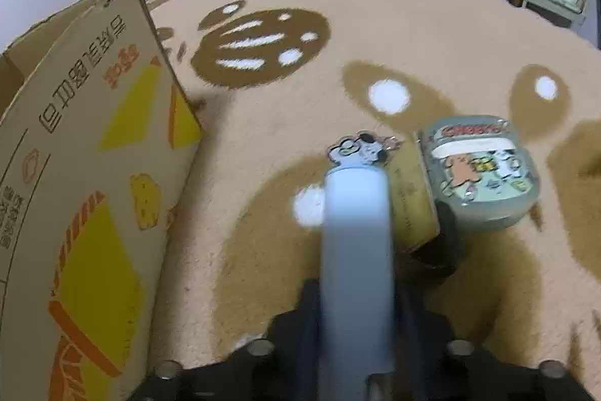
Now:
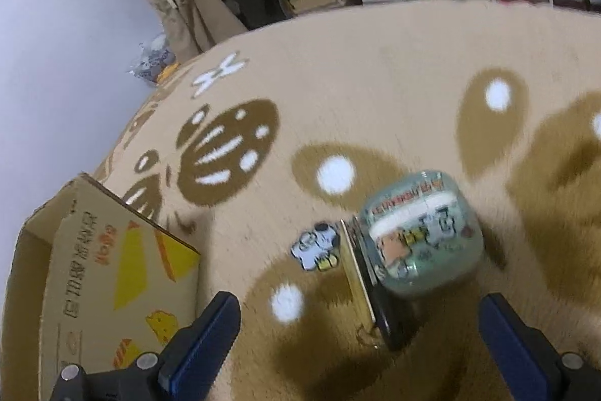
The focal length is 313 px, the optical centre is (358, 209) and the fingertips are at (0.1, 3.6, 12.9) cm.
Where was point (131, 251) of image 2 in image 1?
[142, 89]
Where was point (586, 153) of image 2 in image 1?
out of view
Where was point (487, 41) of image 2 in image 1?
[539, 45]
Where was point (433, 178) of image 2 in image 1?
[501, 124]
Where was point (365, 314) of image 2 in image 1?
[425, 227]
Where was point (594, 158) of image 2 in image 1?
out of view
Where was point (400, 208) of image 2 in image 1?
[470, 138]
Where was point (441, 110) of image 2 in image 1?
[496, 79]
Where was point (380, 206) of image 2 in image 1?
[450, 130]
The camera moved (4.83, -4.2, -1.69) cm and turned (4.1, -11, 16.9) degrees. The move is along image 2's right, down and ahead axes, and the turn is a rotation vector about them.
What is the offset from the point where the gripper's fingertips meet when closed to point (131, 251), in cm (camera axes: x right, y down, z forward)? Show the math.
Match in image 1: (142, 89)
Lens distortion: too large to triangulate
Estimated depth ≈ 14.4 cm
Right of the camera ≈ -13.1 cm
Down from the camera ≈ 2.4 cm
From the fingertips = (right, down, depth) - fingertips = (-13.1, 2.4, 14.4) - (0.1, 3.6, 12.9) = (-13.2, -1.2, 1.5) cm
Between the fingers? no
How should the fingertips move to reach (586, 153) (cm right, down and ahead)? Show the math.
Match in image 1: out of view, so can't triangulate
Estimated depth ≈ 14.2 cm
Right of the camera ≈ 13.1 cm
Down from the camera ≈ -3.2 cm
From the fingertips = (right, down, depth) - fingertips = (13.1, -3.2, 14.2) - (0.1, 3.6, 12.9) = (13.0, -6.8, 1.3) cm
Between the fingers? no
